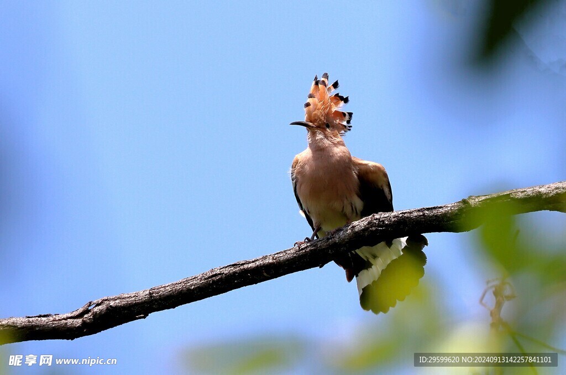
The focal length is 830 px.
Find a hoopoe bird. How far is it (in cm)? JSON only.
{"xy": [350, 201], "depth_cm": 85.5}
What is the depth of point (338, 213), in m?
0.86
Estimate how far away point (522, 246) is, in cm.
37.9
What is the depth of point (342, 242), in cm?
74.5
